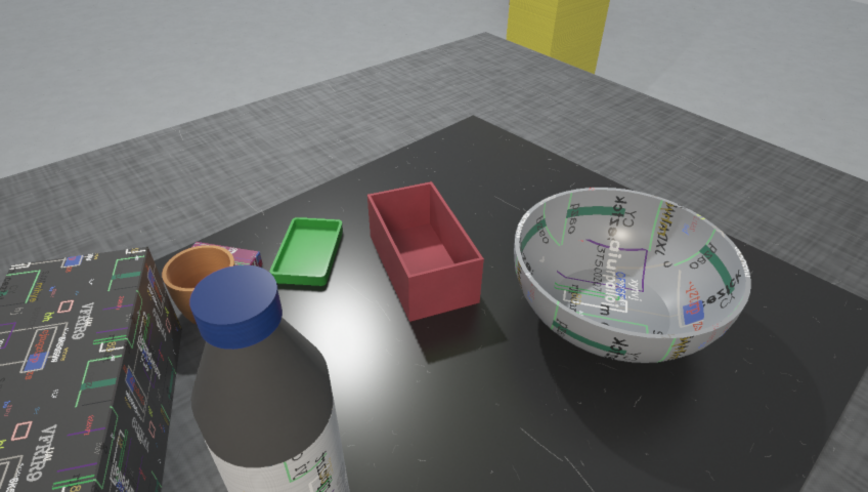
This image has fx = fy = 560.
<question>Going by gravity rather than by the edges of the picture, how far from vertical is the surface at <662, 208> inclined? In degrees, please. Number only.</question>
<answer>4</answer>
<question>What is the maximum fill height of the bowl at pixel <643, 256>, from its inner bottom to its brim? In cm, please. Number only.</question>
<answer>5.7</answer>
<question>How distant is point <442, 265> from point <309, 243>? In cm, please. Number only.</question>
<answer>12.0</answer>
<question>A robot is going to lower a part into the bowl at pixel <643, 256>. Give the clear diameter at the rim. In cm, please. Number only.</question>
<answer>15.4</answer>
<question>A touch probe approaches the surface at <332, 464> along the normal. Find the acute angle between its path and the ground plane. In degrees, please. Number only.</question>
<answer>0</answer>
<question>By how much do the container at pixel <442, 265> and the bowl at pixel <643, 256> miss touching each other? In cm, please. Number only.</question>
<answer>2.2</answer>
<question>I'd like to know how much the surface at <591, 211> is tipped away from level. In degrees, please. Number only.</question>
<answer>74</answer>
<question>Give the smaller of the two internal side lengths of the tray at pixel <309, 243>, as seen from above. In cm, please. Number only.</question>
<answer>4.1</answer>
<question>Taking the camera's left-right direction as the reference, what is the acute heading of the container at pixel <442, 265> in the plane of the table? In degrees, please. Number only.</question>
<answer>69</answer>
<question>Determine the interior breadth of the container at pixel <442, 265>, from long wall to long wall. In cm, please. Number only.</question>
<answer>5.4</answer>
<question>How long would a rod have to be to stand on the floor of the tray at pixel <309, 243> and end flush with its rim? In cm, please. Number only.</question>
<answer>0.8</answer>
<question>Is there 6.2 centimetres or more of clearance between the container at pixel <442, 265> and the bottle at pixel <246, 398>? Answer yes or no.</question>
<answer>yes</answer>
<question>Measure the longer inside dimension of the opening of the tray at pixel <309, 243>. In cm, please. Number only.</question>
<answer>7.1</answer>
